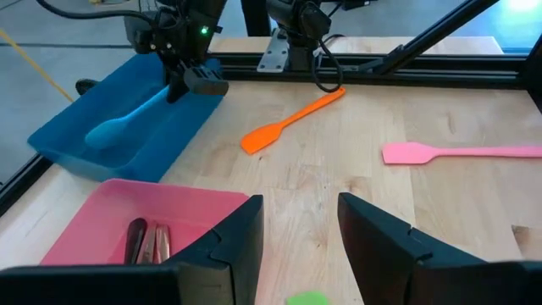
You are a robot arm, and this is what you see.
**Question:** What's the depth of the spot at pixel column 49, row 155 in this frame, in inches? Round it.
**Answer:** About 15 in.

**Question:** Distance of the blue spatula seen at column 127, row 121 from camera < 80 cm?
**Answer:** yes

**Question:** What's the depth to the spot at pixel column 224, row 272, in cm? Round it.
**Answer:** It's about 5 cm away.

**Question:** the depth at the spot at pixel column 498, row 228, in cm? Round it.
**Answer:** Estimated at 29 cm.

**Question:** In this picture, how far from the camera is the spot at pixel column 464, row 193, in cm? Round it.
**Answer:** It's roughly 32 cm from the lens.

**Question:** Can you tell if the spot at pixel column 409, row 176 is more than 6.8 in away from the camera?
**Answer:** yes

